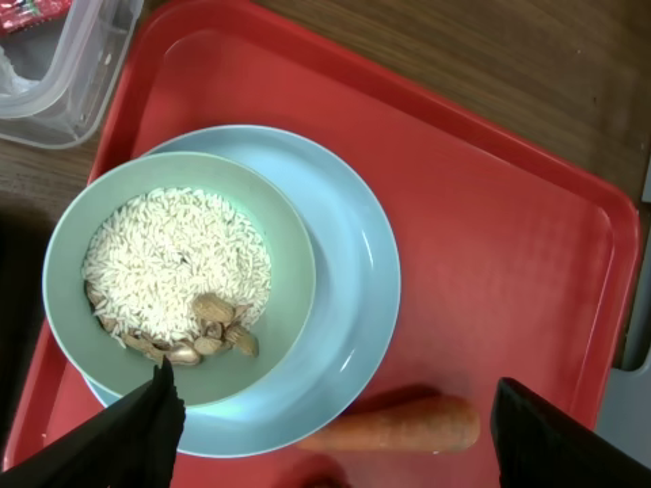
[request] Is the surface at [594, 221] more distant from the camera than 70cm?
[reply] Nope
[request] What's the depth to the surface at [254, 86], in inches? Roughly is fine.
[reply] 10in
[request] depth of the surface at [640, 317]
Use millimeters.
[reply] 370mm
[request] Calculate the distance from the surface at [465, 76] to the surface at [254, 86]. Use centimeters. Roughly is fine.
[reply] 15cm
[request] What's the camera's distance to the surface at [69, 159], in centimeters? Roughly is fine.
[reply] 23cm
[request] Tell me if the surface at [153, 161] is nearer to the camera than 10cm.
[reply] Nope
